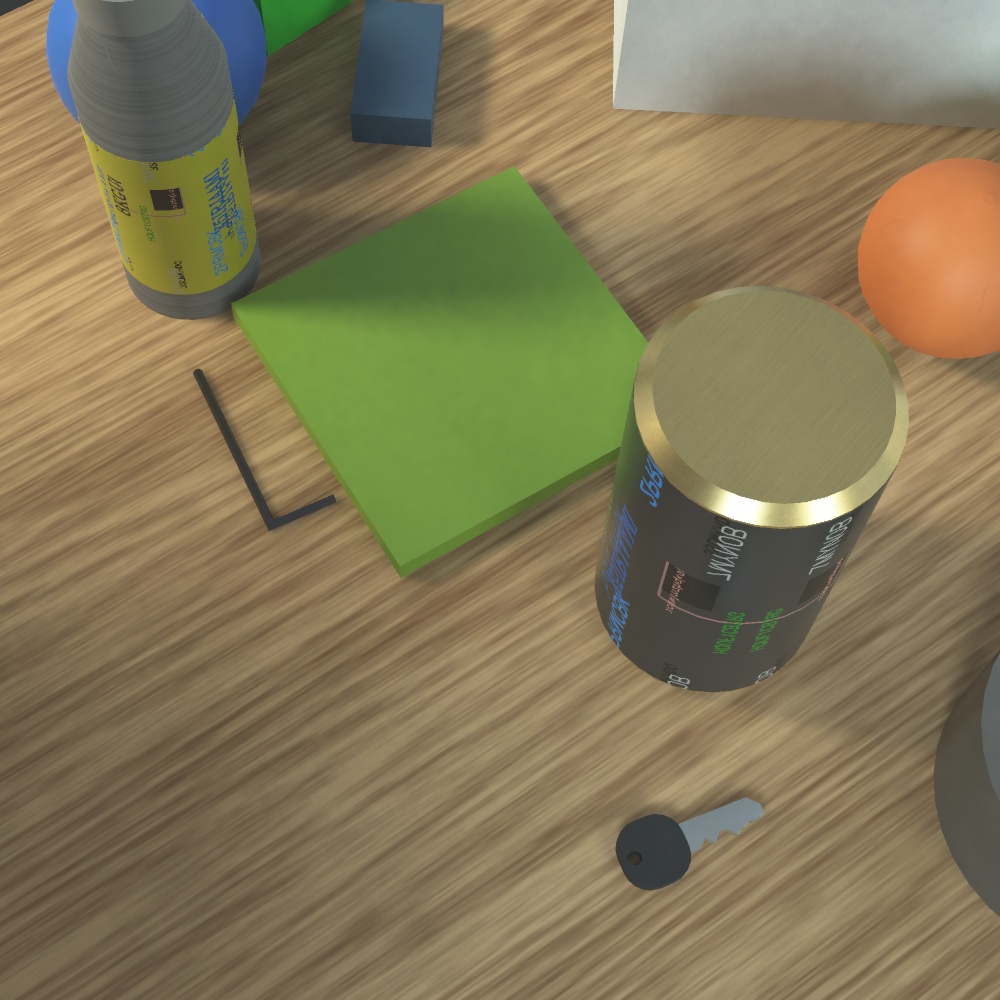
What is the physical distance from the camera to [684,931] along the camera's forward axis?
0.465 metres

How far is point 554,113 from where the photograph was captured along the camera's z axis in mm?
588

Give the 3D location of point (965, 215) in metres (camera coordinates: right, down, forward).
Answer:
(0.138, -0.084, 0.499)

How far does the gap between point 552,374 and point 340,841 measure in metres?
0.159

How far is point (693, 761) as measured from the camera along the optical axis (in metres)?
0.487

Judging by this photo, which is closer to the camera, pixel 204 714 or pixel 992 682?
pixel 992 682

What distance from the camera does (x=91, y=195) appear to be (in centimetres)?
56.6

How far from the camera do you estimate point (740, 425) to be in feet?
1.299

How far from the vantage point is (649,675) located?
49.3 centimetres

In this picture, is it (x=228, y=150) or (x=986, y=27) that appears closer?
(x=228, y=150)

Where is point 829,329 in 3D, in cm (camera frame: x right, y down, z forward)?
(8.0, -4.1, 40.8)

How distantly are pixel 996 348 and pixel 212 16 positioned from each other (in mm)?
263

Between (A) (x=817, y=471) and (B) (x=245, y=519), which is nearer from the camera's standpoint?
(A) (x=817, y=471)

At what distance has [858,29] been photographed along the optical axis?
0.548m

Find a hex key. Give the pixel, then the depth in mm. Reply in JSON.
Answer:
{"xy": [246, 469], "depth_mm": 520}

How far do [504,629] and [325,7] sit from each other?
0.241 m

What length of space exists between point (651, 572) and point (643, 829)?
8.2 centimetres

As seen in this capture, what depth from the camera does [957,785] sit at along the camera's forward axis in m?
0.463
